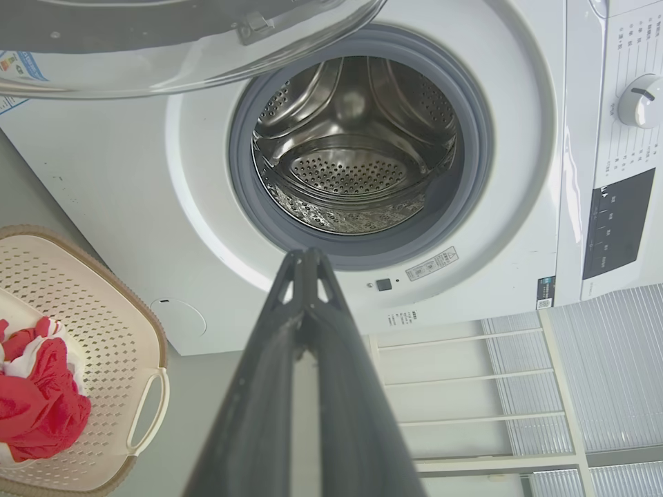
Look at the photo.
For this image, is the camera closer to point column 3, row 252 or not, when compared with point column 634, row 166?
yep

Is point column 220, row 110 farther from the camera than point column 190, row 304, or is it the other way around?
point column 190, row 304

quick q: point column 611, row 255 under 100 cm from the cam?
yep

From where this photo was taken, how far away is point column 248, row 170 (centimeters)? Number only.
47.2

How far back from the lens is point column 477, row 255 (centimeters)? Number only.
51.3

